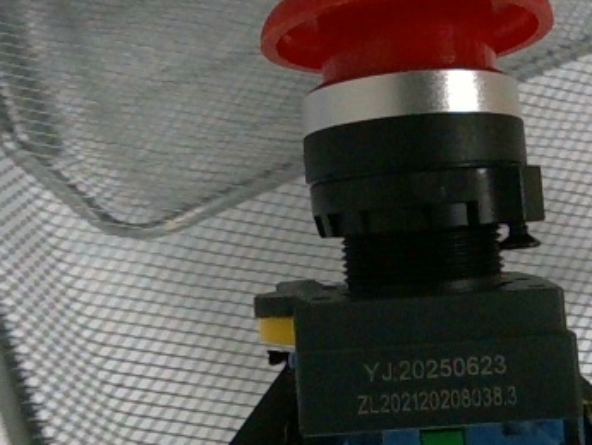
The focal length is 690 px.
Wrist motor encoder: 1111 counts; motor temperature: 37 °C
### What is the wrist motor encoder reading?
The wrist motor encoder reads 1111 counts.

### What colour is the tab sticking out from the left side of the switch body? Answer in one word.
Yellow

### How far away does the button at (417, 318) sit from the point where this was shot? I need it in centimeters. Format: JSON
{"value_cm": 7.5}

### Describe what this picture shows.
A push-button switch with a round cap and printed markings on its dark body is seen close up in front of a wire mesh.

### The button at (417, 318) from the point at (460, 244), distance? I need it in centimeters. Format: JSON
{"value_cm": 1.1}

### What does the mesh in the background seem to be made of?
The mesh seems to be made of metal wire.

